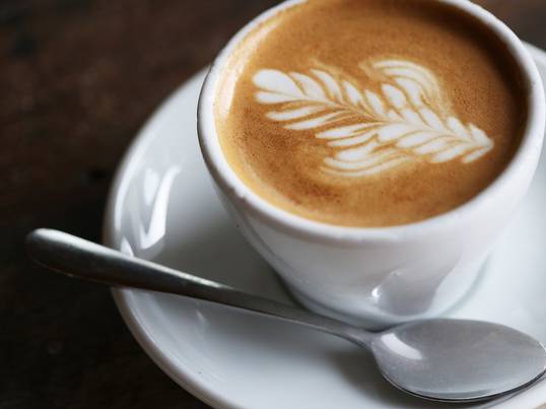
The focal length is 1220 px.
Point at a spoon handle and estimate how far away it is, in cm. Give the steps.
Location: (163, 281)
Edges: (26, 242), (367, 336)
Apparent size = sqrt((367 - 26)^2 + (336 - 242)^2) = 354 px
Real size ≈ 9.1 cm
Depth = focal length * real size / apparent size = 1220 * 9.1 / 354 = 31.4 cm
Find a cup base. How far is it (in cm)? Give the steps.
Location: (368, 323)
Edges: (293, 300), (472, 294)
Apparent size = sqrt((472 - 293)^2 + (300 - 294)^2) = 179 px
Real size ≈ 4.9 cm
Depth = focal length * real size / apparent size = 1220 * 4.9 / 179 = 33.4 cm
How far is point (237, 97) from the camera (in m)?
0.323
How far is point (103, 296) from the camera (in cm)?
35.7
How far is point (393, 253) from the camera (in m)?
0.289
